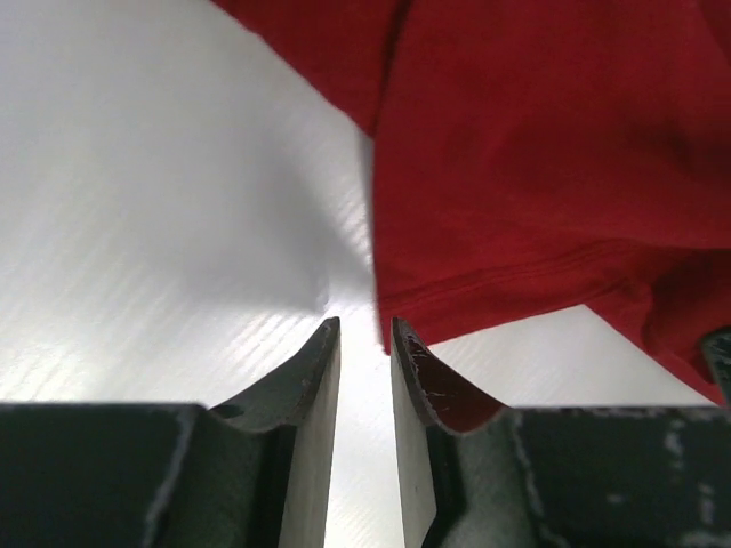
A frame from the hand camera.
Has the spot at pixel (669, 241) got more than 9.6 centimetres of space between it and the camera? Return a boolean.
True
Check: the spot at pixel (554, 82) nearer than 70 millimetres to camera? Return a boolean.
False
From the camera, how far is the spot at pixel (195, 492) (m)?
Maybe 0.040 metres.
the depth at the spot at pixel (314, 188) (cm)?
I'd estimate 14.1 centimetres.
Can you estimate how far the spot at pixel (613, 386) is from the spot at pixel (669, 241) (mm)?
~101 millimetres
